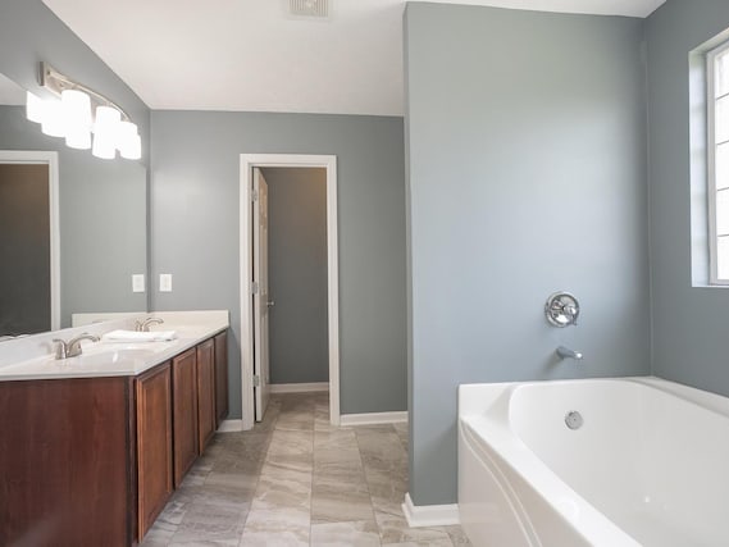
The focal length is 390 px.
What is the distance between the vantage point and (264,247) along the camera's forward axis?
3380mm

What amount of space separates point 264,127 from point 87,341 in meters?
1.87

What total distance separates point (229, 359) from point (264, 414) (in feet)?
2.16

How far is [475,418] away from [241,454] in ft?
5.27

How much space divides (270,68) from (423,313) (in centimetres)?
175

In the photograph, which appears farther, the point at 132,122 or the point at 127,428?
the point at 132,122

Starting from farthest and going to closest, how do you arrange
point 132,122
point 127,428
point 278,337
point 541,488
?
point 278,337, point 132,122, point 127,428, point 541,488

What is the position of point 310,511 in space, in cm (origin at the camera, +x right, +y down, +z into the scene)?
(-26, 117, 190)

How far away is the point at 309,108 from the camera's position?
292 cm

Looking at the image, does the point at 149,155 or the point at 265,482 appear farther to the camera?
the point at 149,155

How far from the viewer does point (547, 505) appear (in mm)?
1064

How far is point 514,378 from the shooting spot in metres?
1.87

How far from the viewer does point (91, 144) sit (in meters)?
2.19

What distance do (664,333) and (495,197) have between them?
1064 mm

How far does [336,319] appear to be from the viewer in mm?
3009

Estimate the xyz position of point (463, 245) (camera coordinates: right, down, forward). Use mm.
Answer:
(470, -135, 1838)

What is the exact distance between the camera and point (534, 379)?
1881 millimetres

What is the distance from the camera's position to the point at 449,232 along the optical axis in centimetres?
183

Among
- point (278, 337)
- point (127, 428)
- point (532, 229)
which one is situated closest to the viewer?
point (127, 428)

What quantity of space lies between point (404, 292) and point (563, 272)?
1.38 meters

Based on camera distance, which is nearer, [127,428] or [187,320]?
[127,428]

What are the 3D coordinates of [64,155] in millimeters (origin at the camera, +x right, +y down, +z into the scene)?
(-1496, -589, 1955)

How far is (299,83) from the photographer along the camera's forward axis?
8.37 feet
